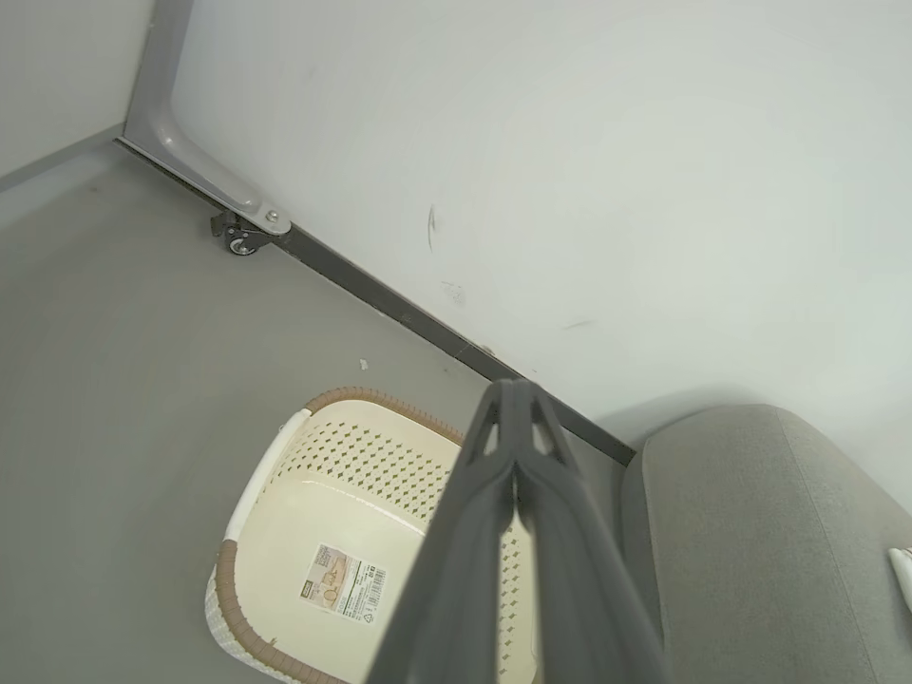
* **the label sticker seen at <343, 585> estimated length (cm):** 7.9
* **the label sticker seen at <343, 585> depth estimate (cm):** 46.6
